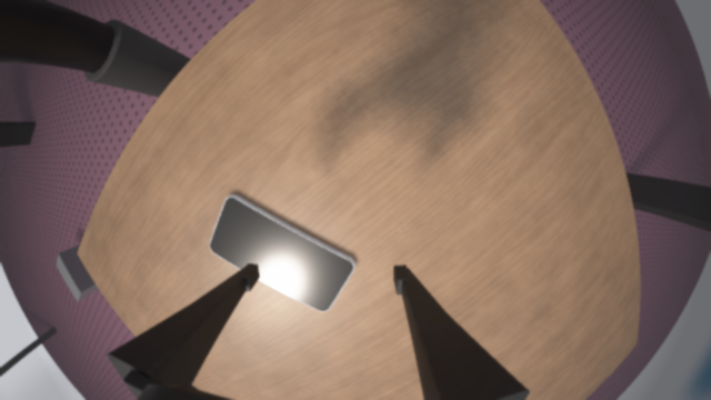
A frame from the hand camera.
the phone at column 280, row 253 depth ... 23.3 centimetres
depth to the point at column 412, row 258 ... 24.5 centimetres
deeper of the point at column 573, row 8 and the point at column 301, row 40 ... the point at column 573, row 8
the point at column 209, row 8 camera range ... 70.4 centimetres
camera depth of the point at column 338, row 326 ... 25.7 centimetres
